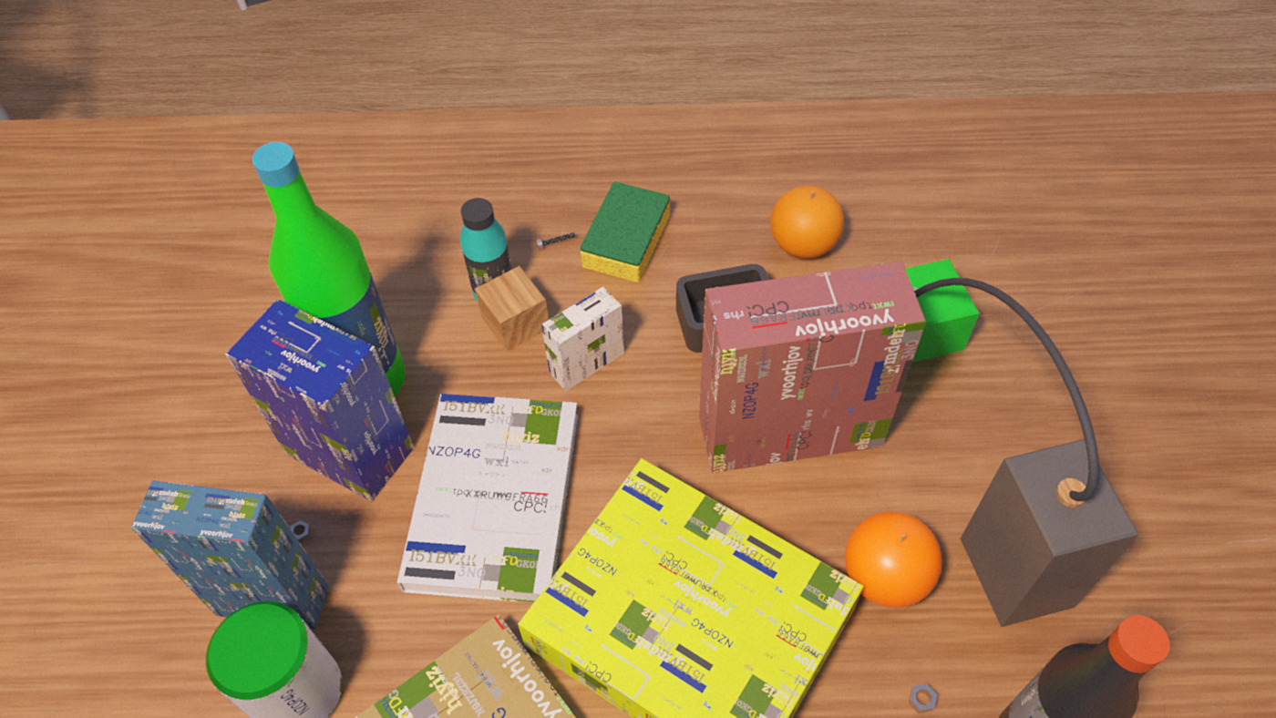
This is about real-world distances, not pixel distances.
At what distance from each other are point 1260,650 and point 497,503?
0.65 m

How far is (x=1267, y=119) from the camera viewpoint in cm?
121.4

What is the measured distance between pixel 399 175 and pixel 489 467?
405 mm

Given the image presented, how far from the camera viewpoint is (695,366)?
1.04m

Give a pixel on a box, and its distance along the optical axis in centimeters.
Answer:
(324, 397), 83.1 centimeters

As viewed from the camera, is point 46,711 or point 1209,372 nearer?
point 46,711

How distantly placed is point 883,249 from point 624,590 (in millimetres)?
480

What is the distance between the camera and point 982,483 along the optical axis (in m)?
0.96

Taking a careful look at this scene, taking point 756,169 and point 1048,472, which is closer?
point 1048,472

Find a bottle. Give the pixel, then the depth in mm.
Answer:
[483,243], 1009 mm

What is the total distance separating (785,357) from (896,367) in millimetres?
105

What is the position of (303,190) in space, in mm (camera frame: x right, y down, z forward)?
(-257, -129, 818)

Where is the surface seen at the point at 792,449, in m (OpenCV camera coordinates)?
(0.139, 0.082, 0.963)

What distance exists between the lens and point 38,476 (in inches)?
38.89

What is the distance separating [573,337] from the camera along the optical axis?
970 mm

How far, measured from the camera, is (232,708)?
865 millimetres

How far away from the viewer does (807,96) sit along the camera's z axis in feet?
7.41

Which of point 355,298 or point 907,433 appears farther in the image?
point 907,433

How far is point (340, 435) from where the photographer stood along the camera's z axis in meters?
0.87
